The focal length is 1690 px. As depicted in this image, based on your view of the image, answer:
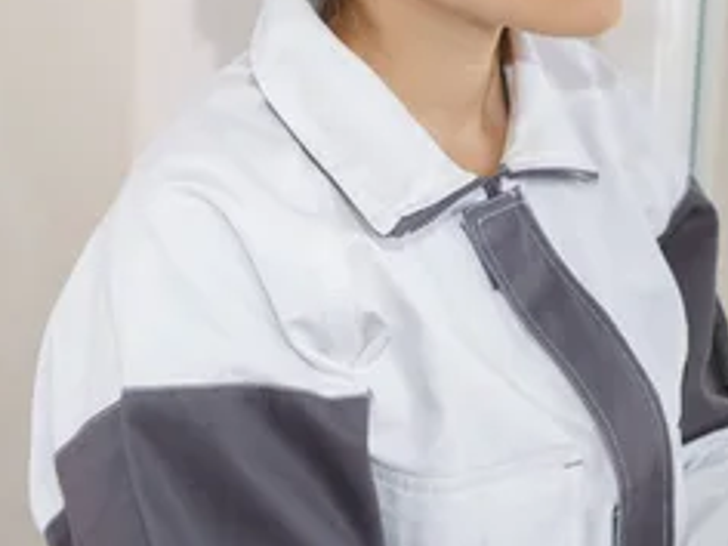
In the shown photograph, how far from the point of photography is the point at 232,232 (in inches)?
31.3

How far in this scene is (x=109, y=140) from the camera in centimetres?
131

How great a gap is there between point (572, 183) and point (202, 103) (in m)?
0.20

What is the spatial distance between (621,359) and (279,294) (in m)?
0.19

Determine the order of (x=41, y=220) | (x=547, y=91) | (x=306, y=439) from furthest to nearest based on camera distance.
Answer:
1. (x=41, y=220)
2. (x=547, y=91)
3. (x=306, y=439)

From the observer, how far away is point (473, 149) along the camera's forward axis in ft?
3.06

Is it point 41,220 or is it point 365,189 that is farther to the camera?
point 41,220

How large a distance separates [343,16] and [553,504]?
29cm

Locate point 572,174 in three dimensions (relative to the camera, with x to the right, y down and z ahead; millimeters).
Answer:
(112, -53, 903)

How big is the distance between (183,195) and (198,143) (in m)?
0.04

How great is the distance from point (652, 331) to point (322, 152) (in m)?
0.22

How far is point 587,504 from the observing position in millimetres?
835

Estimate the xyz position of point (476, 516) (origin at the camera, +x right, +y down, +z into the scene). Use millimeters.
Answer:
(54, 117, 817)

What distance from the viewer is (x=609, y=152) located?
96 centimetres

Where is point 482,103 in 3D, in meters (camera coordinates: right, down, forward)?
(0.07, -0.10, 0.95)

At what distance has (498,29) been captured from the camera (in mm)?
901

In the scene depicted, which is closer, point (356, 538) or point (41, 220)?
point (356, 538)

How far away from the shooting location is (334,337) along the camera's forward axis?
0.80m

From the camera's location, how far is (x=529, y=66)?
0.93 m

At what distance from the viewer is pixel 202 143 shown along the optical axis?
32.8 inches

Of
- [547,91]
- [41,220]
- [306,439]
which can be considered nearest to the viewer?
[306,439]

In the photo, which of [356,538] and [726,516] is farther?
[726,516]

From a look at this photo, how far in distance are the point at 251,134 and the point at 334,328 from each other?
113 millimetres
